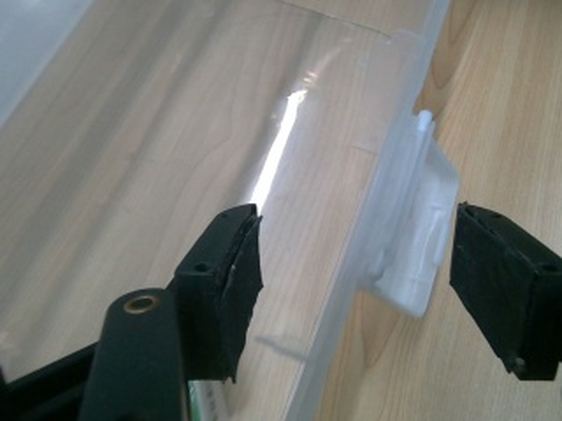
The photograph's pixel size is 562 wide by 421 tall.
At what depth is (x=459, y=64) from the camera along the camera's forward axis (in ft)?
0.811

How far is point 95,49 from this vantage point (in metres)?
0.269

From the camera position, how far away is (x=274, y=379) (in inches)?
7.69

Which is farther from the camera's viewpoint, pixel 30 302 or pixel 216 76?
pixel 216 76

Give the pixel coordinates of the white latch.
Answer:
(413, 230)

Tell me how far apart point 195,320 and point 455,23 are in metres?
0.277

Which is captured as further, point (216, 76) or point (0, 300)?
point (216, 76)

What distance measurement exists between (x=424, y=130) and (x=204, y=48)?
0.190 meters

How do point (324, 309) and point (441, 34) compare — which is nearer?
point (324, 309)

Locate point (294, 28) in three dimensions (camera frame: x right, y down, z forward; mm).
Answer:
(10, -127, 265)

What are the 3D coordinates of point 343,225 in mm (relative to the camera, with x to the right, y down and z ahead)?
(36, 9, 218)

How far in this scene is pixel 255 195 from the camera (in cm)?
22.8

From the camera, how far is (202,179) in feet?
0.766

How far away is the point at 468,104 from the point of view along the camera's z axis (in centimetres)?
23.7

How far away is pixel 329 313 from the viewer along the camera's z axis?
0.668 feet

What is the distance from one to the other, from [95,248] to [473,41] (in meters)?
0.277

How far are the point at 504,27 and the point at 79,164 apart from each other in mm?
298

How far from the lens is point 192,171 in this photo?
23.5 centimetres
